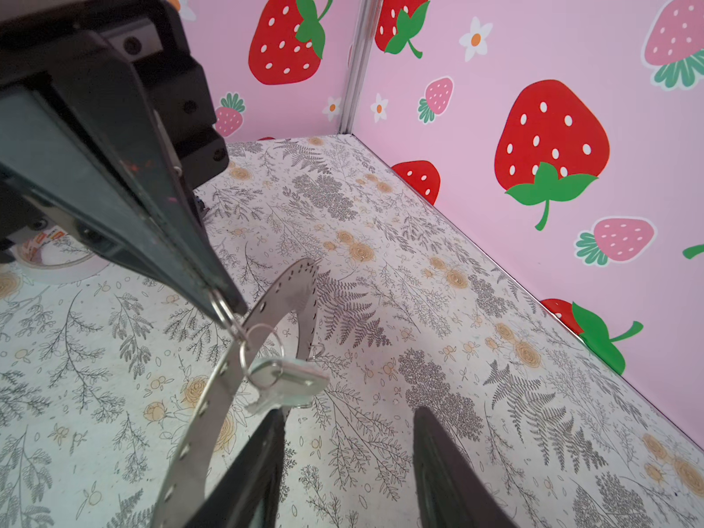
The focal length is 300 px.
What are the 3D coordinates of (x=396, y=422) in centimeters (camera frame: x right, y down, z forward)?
(4.9, 16.6, 33.8)

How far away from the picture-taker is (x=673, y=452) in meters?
0.401

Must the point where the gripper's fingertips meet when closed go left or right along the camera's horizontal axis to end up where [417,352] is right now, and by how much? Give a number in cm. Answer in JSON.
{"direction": "right", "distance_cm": 9.0}

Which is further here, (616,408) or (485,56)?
(485,56)

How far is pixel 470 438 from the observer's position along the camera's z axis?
0.346 meters

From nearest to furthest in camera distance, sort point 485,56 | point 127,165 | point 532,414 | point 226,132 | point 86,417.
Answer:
point 127,165 → point 86,417 → point 532,414 → point 485,56 → point 226,132

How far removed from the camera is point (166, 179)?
0.288ft

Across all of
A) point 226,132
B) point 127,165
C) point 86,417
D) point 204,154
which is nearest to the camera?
point 127,165

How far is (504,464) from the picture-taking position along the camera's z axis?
1.105ft

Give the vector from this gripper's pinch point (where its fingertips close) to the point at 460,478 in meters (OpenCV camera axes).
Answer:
(0.026, -0.004, -0.029)

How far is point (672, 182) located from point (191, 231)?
56.9 centimetres

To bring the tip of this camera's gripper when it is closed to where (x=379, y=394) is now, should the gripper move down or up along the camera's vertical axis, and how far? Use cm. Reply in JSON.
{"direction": "down", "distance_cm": 9.5}

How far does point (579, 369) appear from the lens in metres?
0.454

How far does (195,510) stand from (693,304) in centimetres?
60.3

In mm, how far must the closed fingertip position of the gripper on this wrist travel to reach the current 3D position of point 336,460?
245

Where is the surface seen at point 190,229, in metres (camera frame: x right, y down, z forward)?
(-0.049, -0.010, 0.089)

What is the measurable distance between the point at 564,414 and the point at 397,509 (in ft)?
0.864

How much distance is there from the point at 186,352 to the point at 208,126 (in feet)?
0.892

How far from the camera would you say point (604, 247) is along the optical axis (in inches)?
18.41

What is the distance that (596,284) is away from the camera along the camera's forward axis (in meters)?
0.487

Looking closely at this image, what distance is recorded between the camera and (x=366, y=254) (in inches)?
19.98

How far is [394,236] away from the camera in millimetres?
561

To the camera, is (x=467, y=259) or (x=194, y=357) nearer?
(x=194, y=357)

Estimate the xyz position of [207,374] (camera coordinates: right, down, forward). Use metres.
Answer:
(-0.157, 0.111, 0.322)

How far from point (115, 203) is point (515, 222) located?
0.613 m

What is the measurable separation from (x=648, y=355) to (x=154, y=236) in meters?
0.646

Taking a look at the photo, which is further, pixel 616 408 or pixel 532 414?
pixel 616 408
